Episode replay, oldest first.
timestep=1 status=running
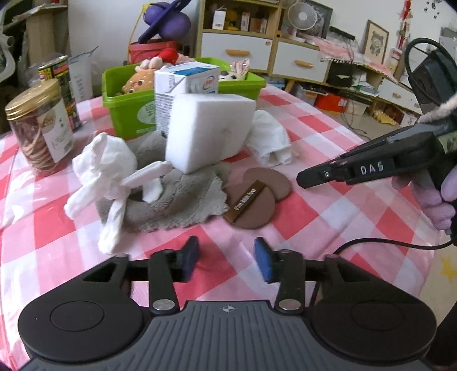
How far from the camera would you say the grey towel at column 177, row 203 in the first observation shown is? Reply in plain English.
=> Close to 17.8 centimeters.
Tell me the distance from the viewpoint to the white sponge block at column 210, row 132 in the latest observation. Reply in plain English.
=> I'd say 18.1 centimeters.
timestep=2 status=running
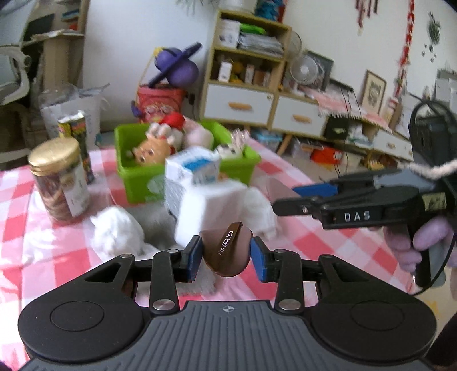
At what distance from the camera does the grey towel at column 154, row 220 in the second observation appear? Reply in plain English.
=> It's about 25.9 centimeters away.
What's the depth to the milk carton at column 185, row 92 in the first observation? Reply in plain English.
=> 17.5 centimeters, roughly.
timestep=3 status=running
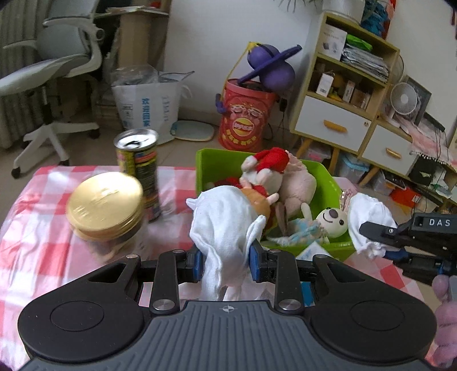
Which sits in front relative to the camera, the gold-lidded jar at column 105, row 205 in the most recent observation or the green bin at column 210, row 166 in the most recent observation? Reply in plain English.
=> Looks like the gold-lidded jar.
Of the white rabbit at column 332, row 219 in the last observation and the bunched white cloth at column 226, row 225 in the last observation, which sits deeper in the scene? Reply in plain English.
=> The farther one is the white rabbit.
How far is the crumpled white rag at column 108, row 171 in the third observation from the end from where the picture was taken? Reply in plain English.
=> 14.5 centimeters, roughly.
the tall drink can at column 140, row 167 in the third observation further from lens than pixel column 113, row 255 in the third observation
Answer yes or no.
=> yes
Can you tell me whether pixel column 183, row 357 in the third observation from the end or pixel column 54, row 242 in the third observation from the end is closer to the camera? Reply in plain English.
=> Pixel column 183, row 357 in the third observation from the end is closer.
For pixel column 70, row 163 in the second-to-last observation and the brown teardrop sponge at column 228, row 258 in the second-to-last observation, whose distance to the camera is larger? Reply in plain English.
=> That would be pixel column 70, row 163 in the second-to-last observation.
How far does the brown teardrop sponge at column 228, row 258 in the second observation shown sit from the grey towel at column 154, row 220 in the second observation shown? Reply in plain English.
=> 15.4 centimeters or so.
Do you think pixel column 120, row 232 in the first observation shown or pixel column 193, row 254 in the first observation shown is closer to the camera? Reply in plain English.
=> Looks like pixel column 193, row 254 in the first observation shown.
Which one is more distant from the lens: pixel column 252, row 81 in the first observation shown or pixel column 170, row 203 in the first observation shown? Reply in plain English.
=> My answer is pixel column 252, row 81 in the first observation shown.
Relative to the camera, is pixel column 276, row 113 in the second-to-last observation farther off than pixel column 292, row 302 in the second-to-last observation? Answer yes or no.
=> yes
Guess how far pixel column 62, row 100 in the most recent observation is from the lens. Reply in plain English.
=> It's roughly 105.4 centimeters from the lens.
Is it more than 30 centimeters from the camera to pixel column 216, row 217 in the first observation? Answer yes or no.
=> no
